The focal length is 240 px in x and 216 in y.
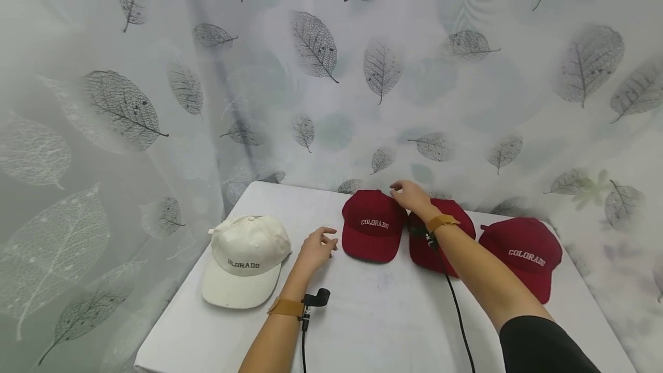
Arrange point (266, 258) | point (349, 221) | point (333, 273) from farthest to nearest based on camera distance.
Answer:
1. point (349, 221)
2. point (333, 273)
3. point (266, 258)

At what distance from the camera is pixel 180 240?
576 millimetres

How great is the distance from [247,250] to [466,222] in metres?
0.603

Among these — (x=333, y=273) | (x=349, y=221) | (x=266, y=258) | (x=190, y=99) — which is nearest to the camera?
(x=190, y=99)

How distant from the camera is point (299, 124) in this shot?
0.726 meters

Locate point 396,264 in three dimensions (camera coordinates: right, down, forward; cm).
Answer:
(18.0, 23.5, 66.0)

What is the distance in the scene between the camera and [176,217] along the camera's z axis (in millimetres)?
535

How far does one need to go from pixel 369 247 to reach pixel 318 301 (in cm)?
23.2

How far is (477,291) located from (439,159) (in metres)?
0.433

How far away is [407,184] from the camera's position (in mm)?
645

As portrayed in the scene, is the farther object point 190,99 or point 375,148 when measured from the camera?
point 375,148

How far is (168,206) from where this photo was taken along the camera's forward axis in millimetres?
490

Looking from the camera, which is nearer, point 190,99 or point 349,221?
point 190,99

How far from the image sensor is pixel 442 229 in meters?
0.500

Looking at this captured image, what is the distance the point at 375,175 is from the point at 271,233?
41.0 cm

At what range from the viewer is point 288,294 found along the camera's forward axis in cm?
46.9

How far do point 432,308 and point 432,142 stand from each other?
477 millimetres

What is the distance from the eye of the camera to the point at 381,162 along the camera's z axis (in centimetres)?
75.6

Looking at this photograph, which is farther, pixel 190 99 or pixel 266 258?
pixel 266 258

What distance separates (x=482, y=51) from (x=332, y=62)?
327 mm

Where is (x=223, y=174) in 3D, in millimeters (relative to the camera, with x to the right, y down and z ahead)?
(-344, -42, 800)

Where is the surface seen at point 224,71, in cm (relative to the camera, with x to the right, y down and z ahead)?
(-26.9, -32.7, 63.0)

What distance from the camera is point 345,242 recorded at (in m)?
0.702
